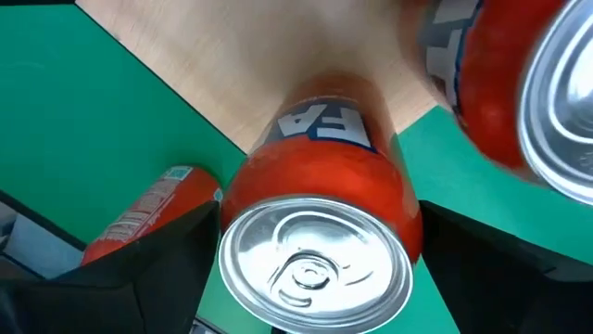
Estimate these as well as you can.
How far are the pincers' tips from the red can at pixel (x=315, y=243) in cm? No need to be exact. Right now, the red can at pixel (x=315, y=243) is 2 cm from the gripper tips.
